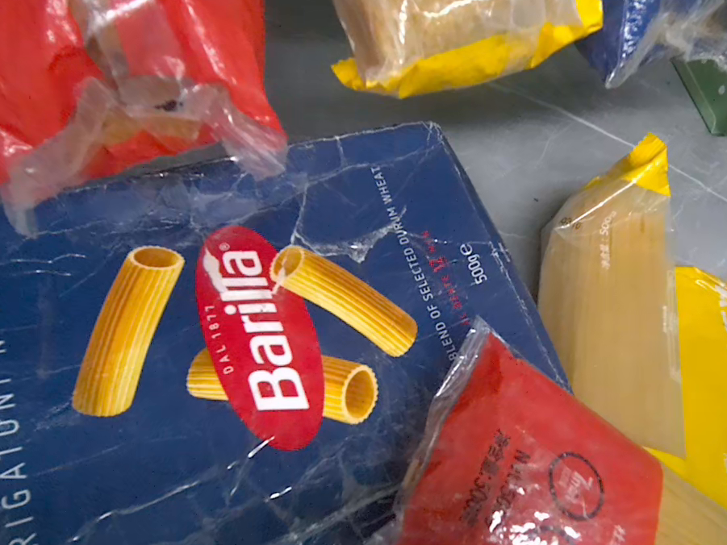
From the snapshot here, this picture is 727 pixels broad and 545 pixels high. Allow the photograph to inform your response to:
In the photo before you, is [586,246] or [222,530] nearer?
[222,530]

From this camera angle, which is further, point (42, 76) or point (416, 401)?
point (416, 401)

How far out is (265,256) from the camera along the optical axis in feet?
0.723

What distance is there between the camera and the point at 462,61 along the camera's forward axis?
163 millimetres

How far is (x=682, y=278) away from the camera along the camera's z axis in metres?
0.264

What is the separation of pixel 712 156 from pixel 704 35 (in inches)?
8.27

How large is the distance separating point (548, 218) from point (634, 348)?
114mm

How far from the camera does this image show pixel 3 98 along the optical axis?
13.8cm

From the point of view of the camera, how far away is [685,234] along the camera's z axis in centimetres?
31.6

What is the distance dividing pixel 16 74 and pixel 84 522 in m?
0.112

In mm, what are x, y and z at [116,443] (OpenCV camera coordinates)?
(-74, 51, 184)

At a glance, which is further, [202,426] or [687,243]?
[687,243]

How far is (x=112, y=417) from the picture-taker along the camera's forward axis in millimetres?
189

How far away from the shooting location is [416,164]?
244 millimetres

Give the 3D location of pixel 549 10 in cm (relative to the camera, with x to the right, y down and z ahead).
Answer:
(5.5, -7.1, 15.8)

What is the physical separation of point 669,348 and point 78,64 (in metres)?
0.229

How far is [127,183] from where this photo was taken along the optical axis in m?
0.228

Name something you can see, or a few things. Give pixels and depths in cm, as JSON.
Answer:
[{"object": "Barilla rigatoni box", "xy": [172, 396], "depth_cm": 19.2}]
